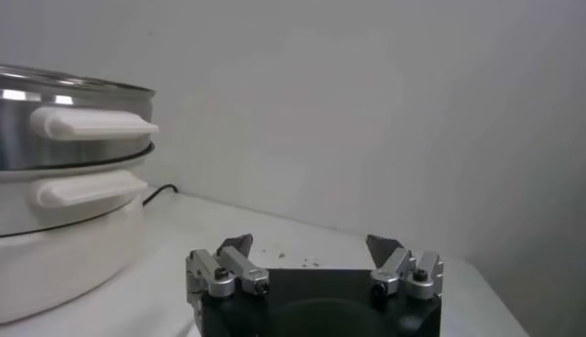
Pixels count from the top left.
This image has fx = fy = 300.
### Is distance camera to the steamer at column 63, row 124 smaller than 40 cm?
[1] Yes
[2] No
1

### How far back from the lens is point column 164, row 262?
[1] 40.8 cm
[2] 58.1 cm
1

### Which one is more in the foreground, point column 301, row 222 or point column 23, row 99?
[1] point column 23, row 99
[2] point column 301, row 222
1

### What depth would a depth sensor at the camera report for point column 369, row 199?
[1] 129.7 cm
[2] 59.3 cm
2

### What's the z-distance of point column 528, row 253 from the camera?
[1] 55.4 cm
[2] 30.5 cm
1

### From where the camera sits, does point column 192, row 61 lie nearer than point column 122, row 232?
[1] Yes
[2] No
2

### For the log: distance between point column 23, row 99 and the steamer at column 63, row 124?
[1] 2.1 cm
[2] 3.5 cm
2

